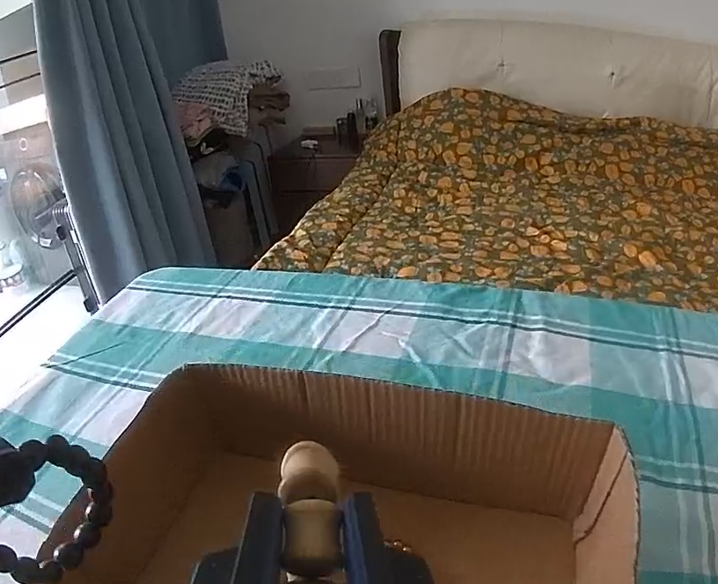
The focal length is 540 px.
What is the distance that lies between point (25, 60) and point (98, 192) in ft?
2.358

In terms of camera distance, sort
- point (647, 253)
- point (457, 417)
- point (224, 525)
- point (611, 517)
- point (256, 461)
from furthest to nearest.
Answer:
point (647, 253), point (256, 461), point (224, 525), point (457, 417), point (611, 517)

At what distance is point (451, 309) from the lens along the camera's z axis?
555 millimetres

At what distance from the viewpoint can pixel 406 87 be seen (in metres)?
2.106

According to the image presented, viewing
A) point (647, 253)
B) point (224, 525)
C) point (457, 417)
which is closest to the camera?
point (457, 417)

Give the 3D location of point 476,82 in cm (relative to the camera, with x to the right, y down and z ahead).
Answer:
(46.3, -82.0, 196.5)

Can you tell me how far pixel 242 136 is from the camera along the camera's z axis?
2153 mm

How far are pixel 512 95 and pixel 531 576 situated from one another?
6.394 feet

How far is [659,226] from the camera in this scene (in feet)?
4.455

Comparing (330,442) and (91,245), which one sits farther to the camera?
(91,245)

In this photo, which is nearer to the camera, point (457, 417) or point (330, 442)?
point (457, 417)

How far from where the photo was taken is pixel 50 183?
2002 mm

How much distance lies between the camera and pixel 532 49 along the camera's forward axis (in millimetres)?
1847

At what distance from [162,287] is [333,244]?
745 millimetres

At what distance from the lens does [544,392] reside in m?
0.430

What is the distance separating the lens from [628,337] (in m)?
0.487

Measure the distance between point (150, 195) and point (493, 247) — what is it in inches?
44.40

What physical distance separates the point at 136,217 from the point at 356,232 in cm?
76.1

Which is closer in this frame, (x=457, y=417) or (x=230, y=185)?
(x=457, y=417)

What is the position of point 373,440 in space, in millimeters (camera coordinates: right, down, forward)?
(10, 94, 335)

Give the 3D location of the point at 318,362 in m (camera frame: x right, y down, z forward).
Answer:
(-0.037, 0.064, 0.493)

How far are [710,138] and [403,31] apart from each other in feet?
4.151

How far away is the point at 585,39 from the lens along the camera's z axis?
5.824 ft
